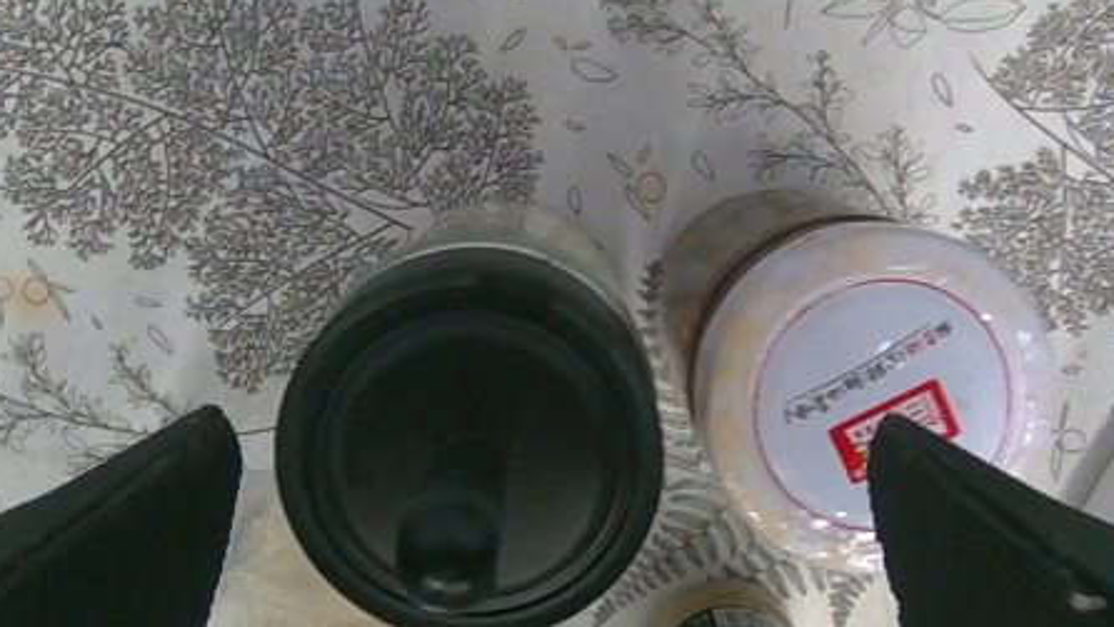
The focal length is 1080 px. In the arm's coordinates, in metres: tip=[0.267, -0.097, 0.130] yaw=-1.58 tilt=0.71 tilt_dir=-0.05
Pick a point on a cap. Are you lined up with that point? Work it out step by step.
Cap: pixel (468, 445)
Where the gripper would land if lowered vertically: (554, 405)
Error right in the image ≈ -0.013 m
Error up in the image ≈ -0.003 m
Image right, in the arm's axes = (cos(yaw), sin(yaw)) = (cos(-1.58), sin(-1.58)) = (-0.009, -1.000)
Image up, in the arm's axes = (-sin(yaw), cos(yaw)) = (1.000, -0.009)
Move = error right × image right + error up × image up = -0.013 × (-0.009, -1.000) + (-0.003) × (1.000, -0.009) = (-0.003, 0.013) m
New position = tip + move = (0.267, -0.097) + (-0.003, 0.013) = (0.264, -0.084) m
Distance to move = √((-0.003)² + 0.013²) = 0.013 m
Lined up (within 0.02 m)? 0.013 < 0.02, so yes
